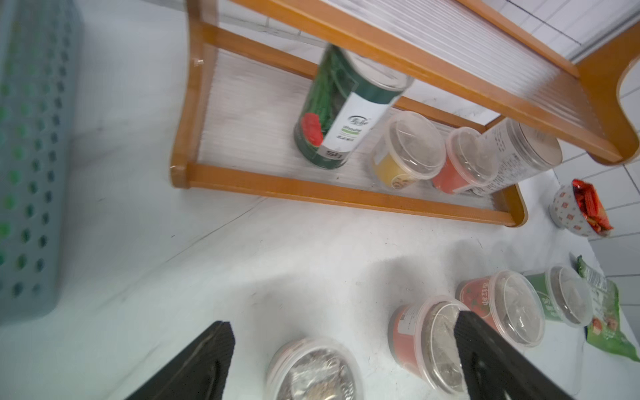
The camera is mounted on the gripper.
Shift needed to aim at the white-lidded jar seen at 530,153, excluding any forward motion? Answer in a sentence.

The lateral and vertical move bringing the gripper in line with the white-lidded jar seen at 530,153 is 249 mm to the right and 12 mm up.

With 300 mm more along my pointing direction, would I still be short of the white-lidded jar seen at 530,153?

No.

